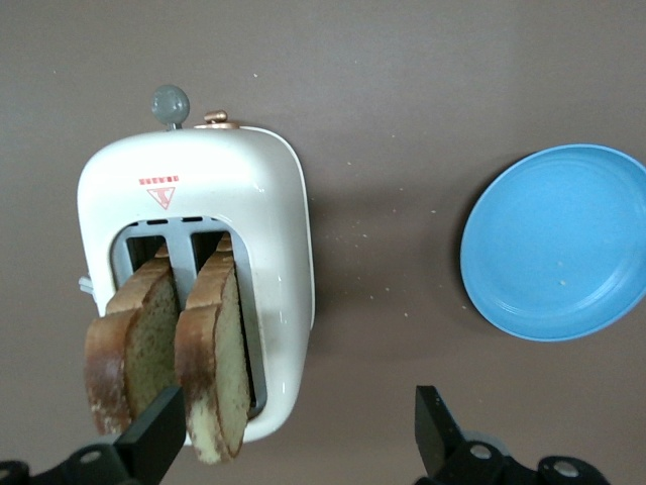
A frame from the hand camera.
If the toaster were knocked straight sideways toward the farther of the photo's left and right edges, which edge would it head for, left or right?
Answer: Right
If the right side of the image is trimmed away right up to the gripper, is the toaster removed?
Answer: No
